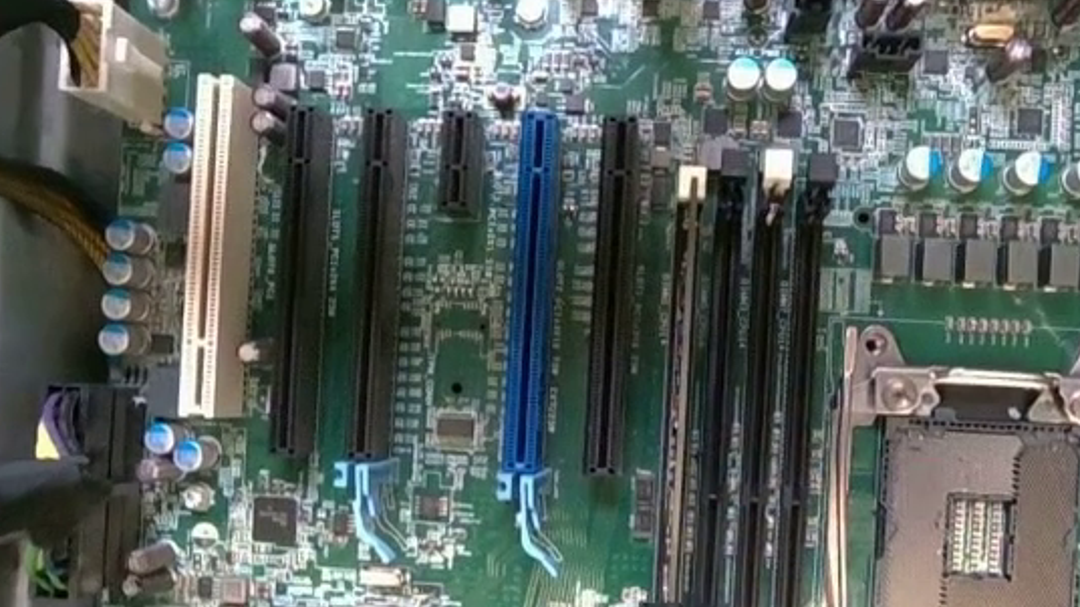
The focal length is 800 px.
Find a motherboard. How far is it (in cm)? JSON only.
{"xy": [456, 343], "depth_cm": 20.8}
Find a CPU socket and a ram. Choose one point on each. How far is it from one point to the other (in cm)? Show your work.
CPU socket: pixel (978, 517), depth ≈ 20.0 cm
Ram: pixel (682, 394), depth ≈ 20.3 cm
Gap across the image ≈ 8.1 cm
Depth gap = 20.3 − 20.0 = 0.3 cm
Total distance = √(gap across the image² + depth gap²) = √(8.1² + 0.3²) = 8.1 cm
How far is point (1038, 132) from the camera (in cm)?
20.0
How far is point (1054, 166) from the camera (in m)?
0.200
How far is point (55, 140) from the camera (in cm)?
20.0
